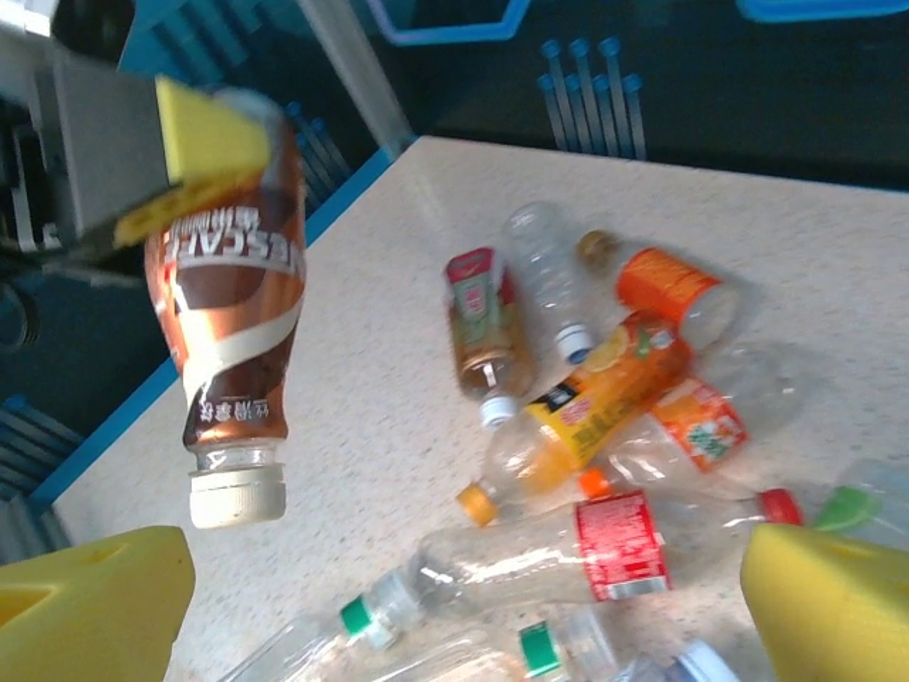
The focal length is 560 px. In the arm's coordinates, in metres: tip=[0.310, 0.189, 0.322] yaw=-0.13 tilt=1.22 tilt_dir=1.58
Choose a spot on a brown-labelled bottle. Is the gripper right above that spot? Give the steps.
Brown-labelled bottle: at (227, 313)
Going straight down, the gripper lands: below the image
Error right in the image ≈ -0.094 m
Error up in the image ≈ 0.106 m
Image right, in the arm's axes = (cos(yaw), sin(yaw)) = (cos(-0.13), sin(-0.13)) = (0.992, -0.130)
Image up, in the arm's axes = (-sin(yaw), cos(yaw)) = (0.130, 0.992)
Move = error right * image right + error up * image up = -0.094 * (0.992, -0.130) + 0.106 * (0.130, 0.992) = (-0.079, 0.117) m
Goal = tip + move = (0.310, 0.189) + (-0.079, 0.117) = (0.231, 0.306) m
Distance to move = sqrt((-0.079)^2 + 0.117^2) = 0.141 m
Lined up (within 0.02 m)? 0.141 >= 0.02, so no
